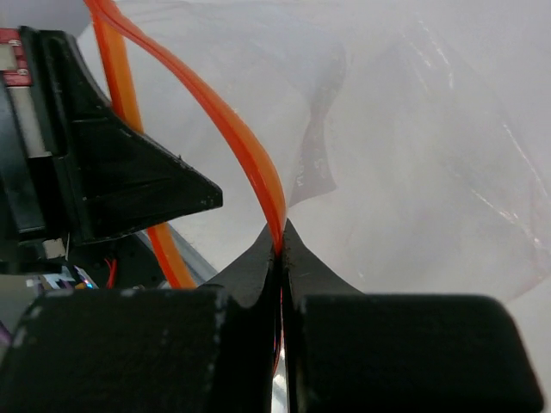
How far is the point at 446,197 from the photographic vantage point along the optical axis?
34.1cm

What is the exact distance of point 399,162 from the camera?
361mm

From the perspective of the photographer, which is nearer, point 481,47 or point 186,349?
point 186,349

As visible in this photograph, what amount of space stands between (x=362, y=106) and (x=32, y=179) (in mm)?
335

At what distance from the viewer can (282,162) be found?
38.9 cm

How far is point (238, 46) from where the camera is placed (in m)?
0.452

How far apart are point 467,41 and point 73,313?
0.470m

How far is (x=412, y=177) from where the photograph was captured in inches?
13.91

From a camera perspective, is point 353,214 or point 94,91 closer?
point 94,91

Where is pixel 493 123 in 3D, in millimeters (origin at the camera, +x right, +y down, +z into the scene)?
(240, -77, 351)

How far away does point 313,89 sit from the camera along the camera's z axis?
408mm

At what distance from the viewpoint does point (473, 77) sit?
369 mm

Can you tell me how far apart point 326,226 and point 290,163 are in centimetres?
8.5

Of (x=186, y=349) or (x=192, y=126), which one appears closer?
(x=186, y=349)

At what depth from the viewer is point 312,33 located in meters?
0.433

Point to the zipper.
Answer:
(233, 129)

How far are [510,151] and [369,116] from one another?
5.98 inches

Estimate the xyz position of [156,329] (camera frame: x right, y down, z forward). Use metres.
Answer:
(-0.013, 0.015, 0.037)
